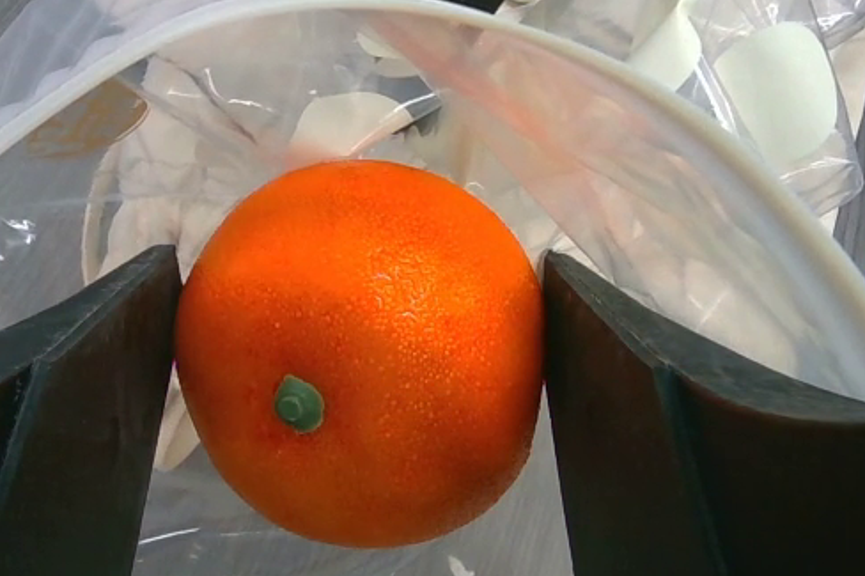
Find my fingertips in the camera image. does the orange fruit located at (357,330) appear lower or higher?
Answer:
lower
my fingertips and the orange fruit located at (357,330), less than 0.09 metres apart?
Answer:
yes
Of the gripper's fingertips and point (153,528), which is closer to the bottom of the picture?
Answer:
point (153,528)
